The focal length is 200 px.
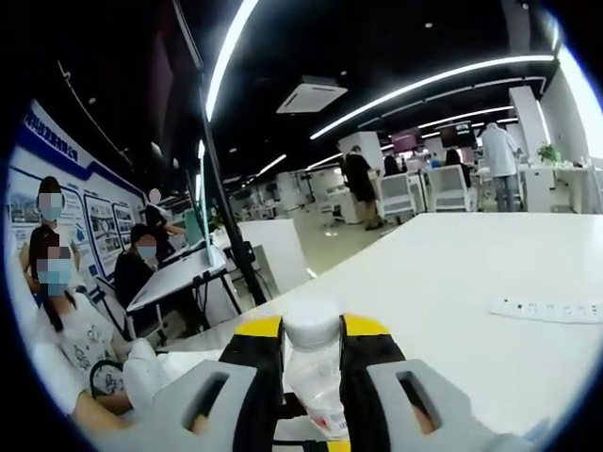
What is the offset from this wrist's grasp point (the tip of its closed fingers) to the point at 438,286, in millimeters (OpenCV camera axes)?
(249, 57, 203)

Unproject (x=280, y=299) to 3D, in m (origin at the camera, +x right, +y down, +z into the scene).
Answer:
(-0.074, 0.176, 0.486)

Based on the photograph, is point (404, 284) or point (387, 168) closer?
point (404, 284)

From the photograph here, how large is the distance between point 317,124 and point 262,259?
4.007 m

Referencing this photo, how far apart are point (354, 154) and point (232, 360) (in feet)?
11.987

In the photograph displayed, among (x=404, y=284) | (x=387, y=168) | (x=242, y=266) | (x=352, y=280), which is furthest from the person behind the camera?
(x=387, y=168)

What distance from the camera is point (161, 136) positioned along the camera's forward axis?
491mm

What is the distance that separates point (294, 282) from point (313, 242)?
6.147 feet

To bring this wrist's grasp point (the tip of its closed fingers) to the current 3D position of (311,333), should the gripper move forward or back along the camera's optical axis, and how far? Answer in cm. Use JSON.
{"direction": "back", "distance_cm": 3.1}

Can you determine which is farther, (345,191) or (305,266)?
(345,191)

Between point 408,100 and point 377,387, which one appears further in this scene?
point 408,100

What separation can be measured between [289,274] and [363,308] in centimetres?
166.9

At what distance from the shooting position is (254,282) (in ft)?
1.855

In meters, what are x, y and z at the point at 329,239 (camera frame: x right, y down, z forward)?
(0.374, 0.158, 3.702)

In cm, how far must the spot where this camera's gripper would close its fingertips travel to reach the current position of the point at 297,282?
194.9

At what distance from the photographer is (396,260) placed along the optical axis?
50.8 cm

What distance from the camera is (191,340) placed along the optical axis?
36.1 centimetres

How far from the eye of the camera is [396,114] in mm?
4315

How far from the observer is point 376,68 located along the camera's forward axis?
233.4 cm

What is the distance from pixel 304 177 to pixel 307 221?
1.172 metres

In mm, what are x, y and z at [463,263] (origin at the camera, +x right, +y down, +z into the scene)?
(363, 76, 365)

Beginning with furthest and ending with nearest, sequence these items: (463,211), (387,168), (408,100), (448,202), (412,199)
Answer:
(408,100) > (387,168) > (412,199) > (448,202) > (463,211)

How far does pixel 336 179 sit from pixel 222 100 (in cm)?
339.3

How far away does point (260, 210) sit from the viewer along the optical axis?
15.827ft

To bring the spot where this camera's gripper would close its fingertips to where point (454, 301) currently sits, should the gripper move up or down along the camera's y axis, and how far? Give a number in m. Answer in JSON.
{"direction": "down", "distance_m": 0.070}

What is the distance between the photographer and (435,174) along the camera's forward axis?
76.21 inches

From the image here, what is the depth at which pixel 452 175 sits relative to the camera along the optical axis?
1.723 meters
